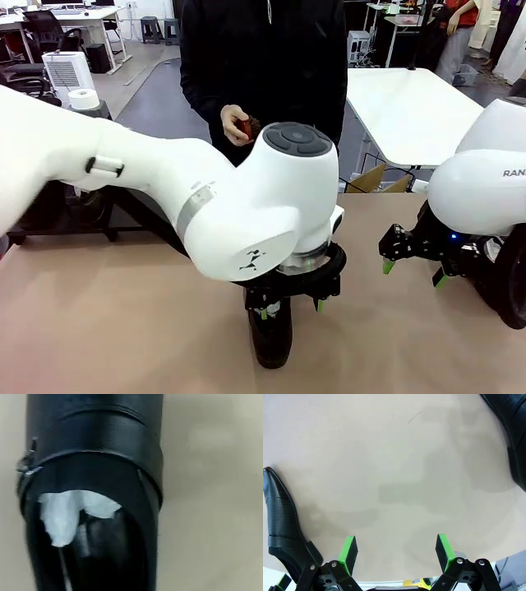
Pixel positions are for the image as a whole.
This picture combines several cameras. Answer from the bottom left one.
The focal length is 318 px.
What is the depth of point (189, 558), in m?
0.25
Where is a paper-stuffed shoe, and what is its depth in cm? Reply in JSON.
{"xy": [97, 463], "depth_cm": 13.2}
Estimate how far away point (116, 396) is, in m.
0.15
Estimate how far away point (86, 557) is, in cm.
15.6
